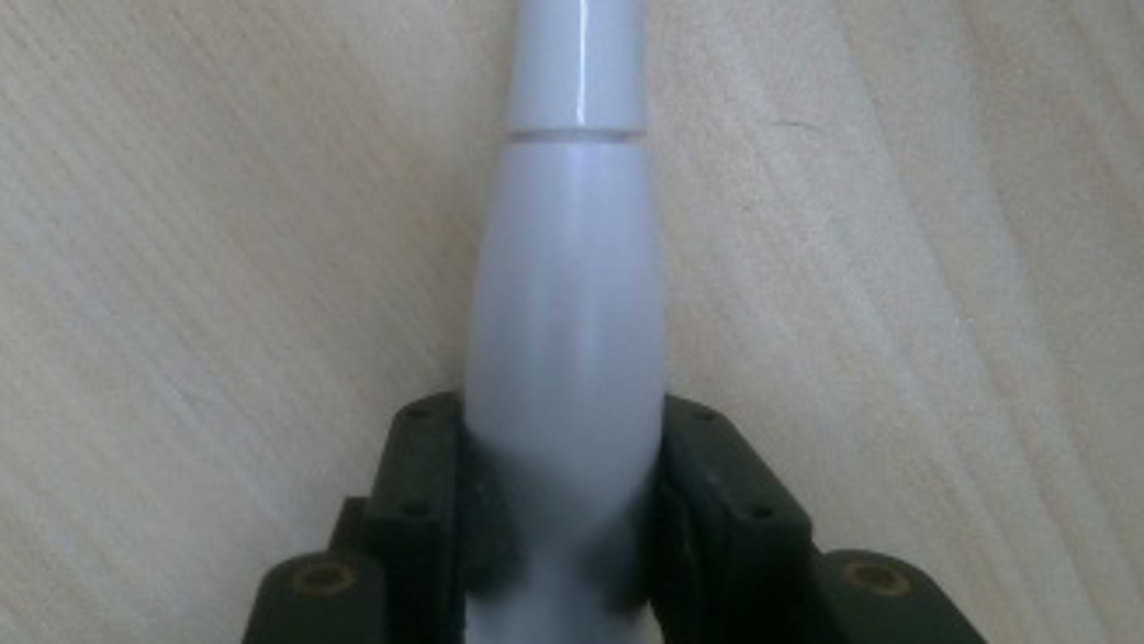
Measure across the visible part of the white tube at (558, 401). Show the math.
Actual span ≈ 2.2 cm
Edges: (466, 400), (662, 404)
Span in pixels = sqrt((662 - 466)^2 + (404 - 400)^2) = 196 px
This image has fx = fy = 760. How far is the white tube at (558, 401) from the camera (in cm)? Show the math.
Distance = focal length * actual span / span in pixels = 760 * 2.2 / 196 = 8.5 cm
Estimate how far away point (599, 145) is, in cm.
7.7
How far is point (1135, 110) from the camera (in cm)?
10.1
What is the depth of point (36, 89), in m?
0.100
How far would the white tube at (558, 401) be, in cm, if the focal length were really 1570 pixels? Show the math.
Distance = focal length * actual span / span in pixels = 1570 * 2.2 / 196 = 17.6 cm
